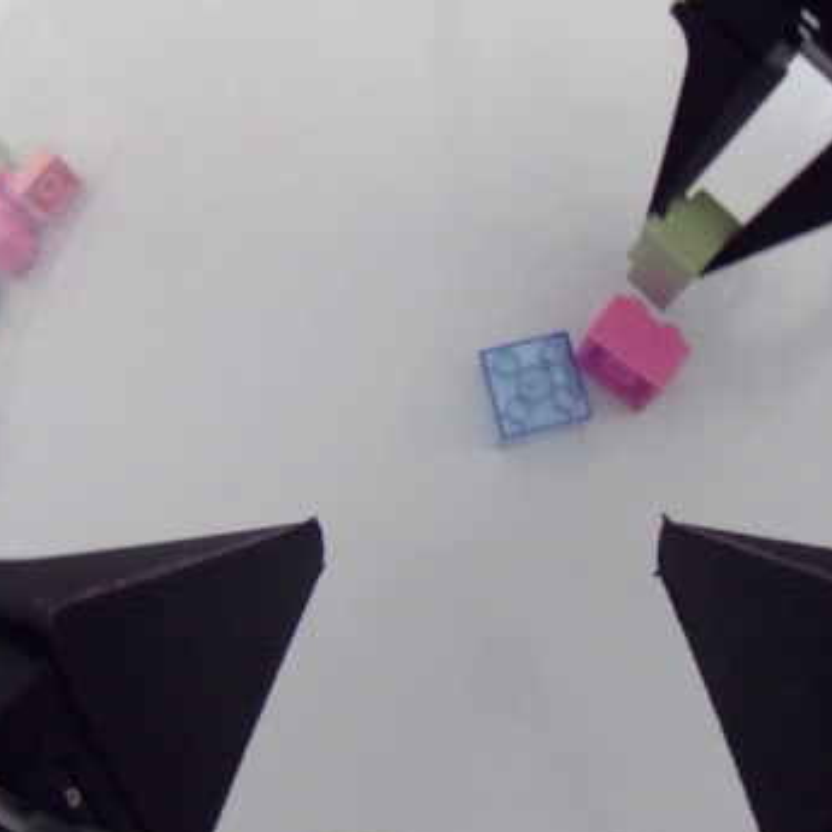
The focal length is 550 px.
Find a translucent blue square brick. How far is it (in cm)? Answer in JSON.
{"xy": [536, 384], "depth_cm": 18.1}
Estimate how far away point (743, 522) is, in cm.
18.6
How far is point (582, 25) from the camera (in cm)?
25.3
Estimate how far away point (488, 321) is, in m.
0.21
